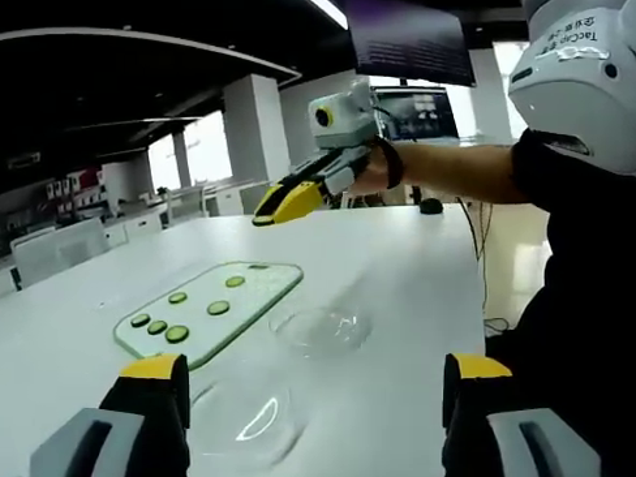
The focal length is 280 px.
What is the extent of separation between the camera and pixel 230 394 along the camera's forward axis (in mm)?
207

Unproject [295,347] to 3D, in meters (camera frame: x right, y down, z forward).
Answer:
(-0.023, 0.112, 0.268)

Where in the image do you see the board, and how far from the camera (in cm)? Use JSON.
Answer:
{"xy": [267, 287], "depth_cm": 40.4}

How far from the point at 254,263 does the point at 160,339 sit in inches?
10.02

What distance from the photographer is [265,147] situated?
14.309 ft

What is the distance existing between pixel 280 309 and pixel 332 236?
0.302m

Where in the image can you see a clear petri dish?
(321, 329)

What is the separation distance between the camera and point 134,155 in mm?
5407

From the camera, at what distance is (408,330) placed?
0.856 ft

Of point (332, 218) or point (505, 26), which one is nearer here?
point (332, 218)

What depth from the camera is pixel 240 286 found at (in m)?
0.425

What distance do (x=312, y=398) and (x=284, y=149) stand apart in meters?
4.926

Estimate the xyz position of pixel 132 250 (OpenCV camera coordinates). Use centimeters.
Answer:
(-65.7, 5.4, 81.8)

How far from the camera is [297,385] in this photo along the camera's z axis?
8.43 inches

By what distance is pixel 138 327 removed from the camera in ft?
1.030

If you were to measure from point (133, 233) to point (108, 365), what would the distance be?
8.064 feet

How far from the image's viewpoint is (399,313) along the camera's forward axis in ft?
0.963

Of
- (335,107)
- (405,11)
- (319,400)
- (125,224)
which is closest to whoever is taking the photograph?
(319,400)

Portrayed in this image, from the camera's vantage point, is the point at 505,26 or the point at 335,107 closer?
the point at 335,107

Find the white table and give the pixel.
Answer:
(46, 361)
